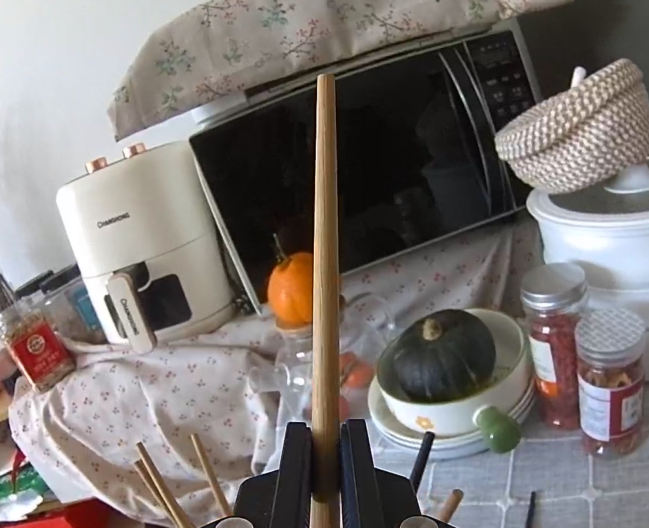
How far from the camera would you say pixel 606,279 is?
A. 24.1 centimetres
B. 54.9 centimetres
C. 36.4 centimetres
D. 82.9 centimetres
C. 36.4 centimetres
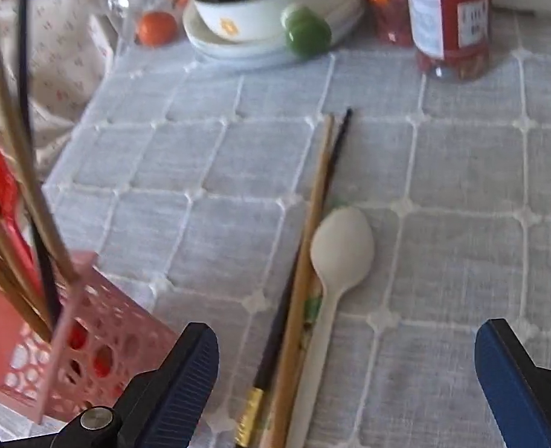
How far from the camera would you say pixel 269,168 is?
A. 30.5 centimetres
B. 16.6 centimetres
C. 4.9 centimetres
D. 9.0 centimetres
A. 30.5 centimetres
